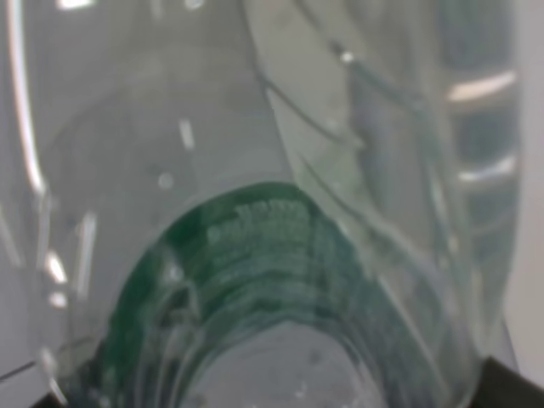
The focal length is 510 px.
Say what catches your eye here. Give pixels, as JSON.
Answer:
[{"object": "clear bottle", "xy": [280, 170]}]

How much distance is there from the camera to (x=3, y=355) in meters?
0.292
